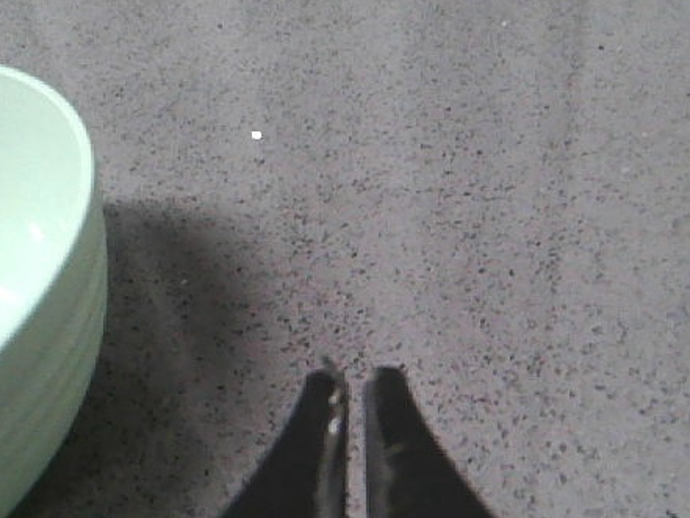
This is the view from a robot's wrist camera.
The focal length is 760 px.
Between point x=301, y=115 and point x=262, y=282, the object deeper in the scene is point x=301, y=115.
Between point x=639, y=495 and point x=468, y=240, the object deeper in the scene is point x=468, y=240.
Between point x=5, y=396 and point x=443, y=196, the object deeper in the scene is point x=443, y=196.
Relative to the camera, point x=357, y=197 sits at a depth of 339mm.
The real-world distance between point x=5, y=396 and point x=443, y=196 is approximately 208mm.
